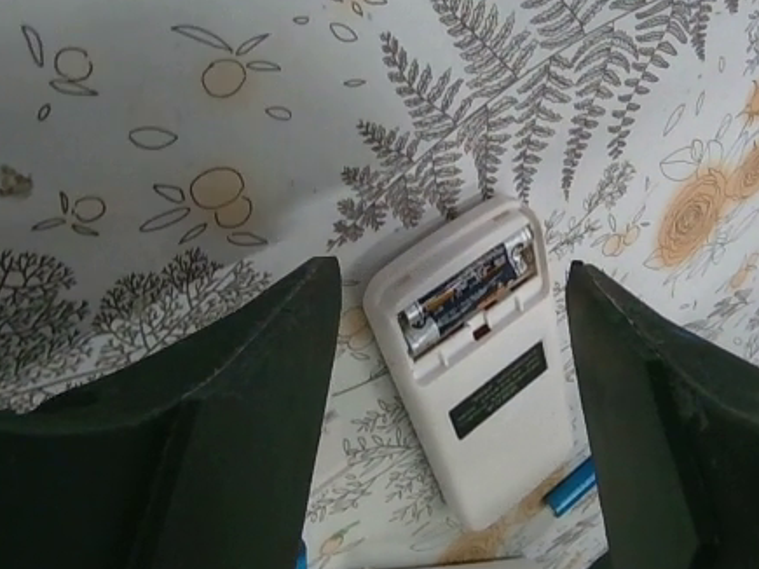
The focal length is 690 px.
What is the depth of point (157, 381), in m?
0.081
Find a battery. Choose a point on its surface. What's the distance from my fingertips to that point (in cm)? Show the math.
Where the fingertips would meet: pixel (452, 276), depth ≈ 14.9 cm
Battery: pixel (485, 281), depth ≈ 18.7 cm
Forward = object depth - fingertip depth = 18.7 - 14.9 = 3.8 cm
Right of the fingertips ≈ 0.9 cm
Down from the fingertips ≈ 0.6 cm
Distance = √(forward² + right² + down²) = √(3.8² + 0.9² + 0.6²) = 4.0 cm
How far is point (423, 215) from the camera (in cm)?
18.4
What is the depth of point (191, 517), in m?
0.068
